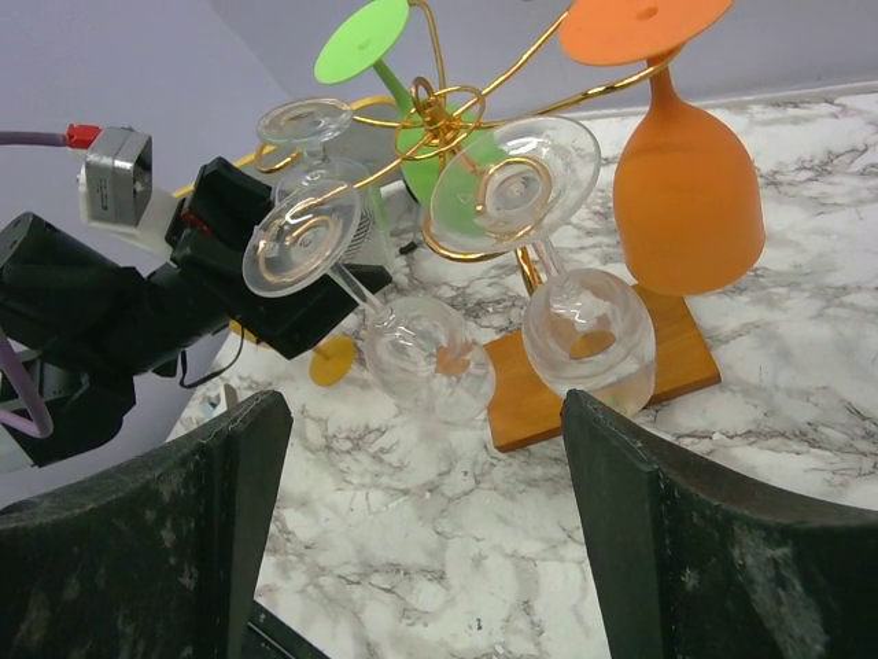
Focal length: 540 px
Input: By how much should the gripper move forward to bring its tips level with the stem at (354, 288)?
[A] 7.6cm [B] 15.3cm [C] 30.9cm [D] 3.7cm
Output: [B] 15.3cm
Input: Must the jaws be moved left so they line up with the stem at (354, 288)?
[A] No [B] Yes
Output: [B] Yes
